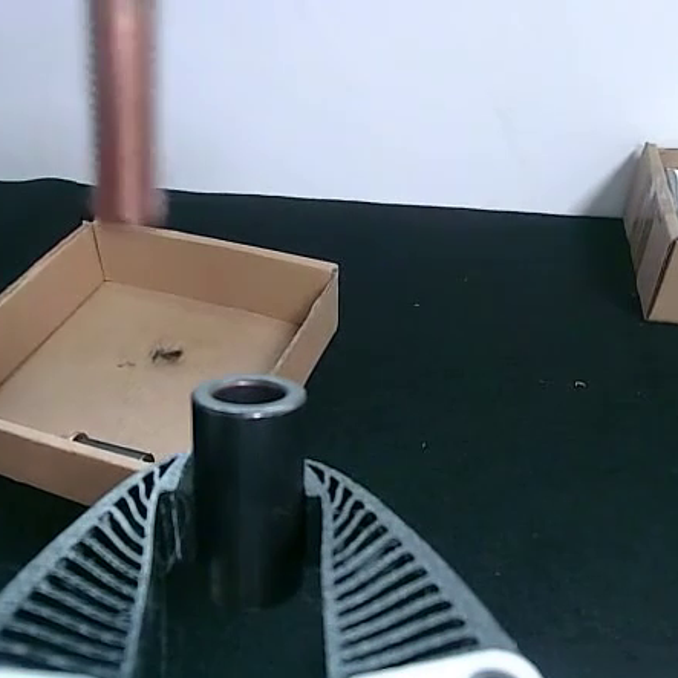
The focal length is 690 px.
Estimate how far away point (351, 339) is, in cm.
38.1
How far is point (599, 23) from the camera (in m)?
0.389
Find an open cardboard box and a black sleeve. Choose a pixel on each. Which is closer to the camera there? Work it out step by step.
Open cardboard box: pixel (127, 360), depth ≈ 37.5 cm
Black sleeve: pixel (245, 487), depth ≈ 11.5 cm
Depths: 11.5 < 37.5
Answer: black sleeve
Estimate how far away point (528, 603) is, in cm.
26.0
